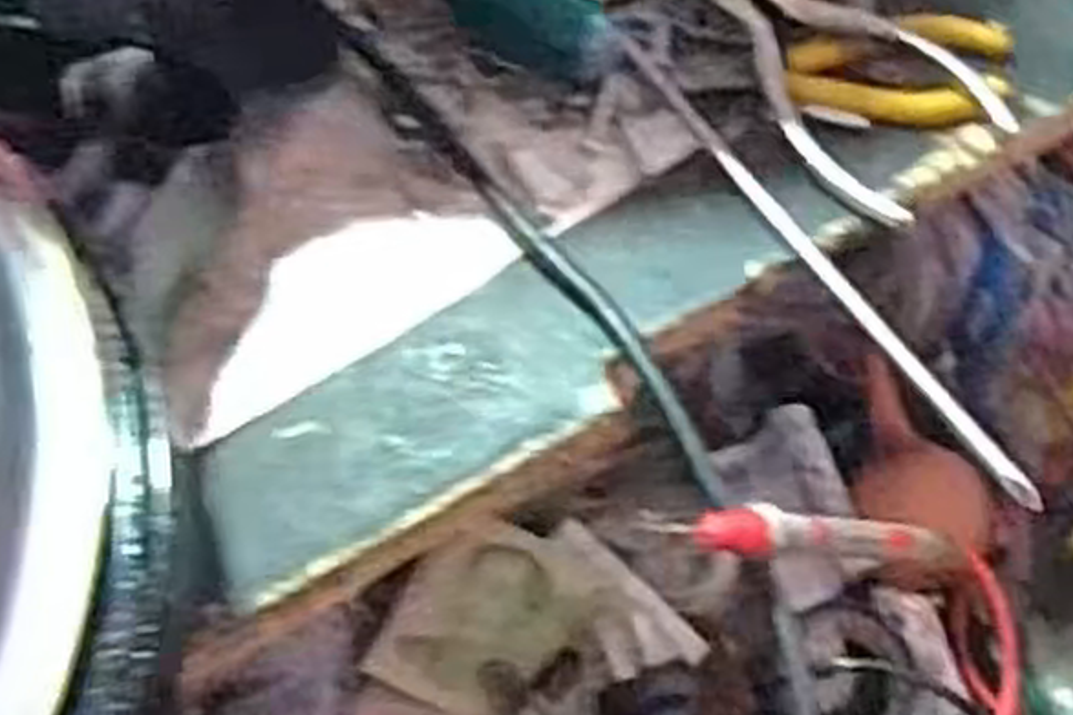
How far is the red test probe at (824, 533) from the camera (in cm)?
35.6
